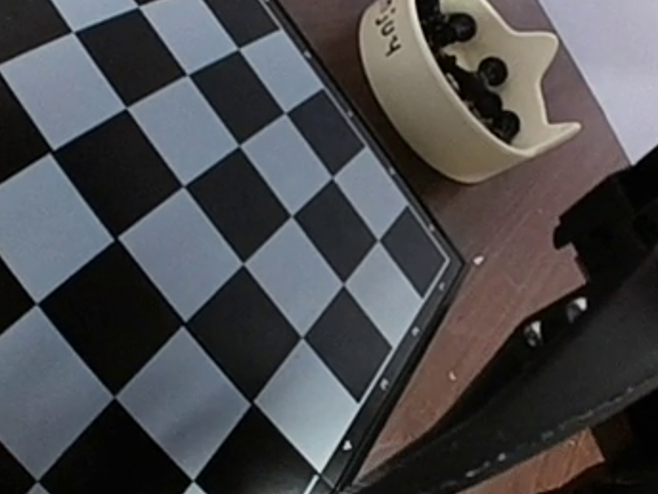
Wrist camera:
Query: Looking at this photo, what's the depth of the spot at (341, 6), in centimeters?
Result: around 33.9 centimeters
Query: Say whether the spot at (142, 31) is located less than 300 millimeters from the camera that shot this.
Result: yes
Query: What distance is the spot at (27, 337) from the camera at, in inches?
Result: around 6.0 inches
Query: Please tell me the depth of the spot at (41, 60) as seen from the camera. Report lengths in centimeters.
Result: around 18.2 centimeters
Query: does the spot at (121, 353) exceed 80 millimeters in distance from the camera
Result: yes
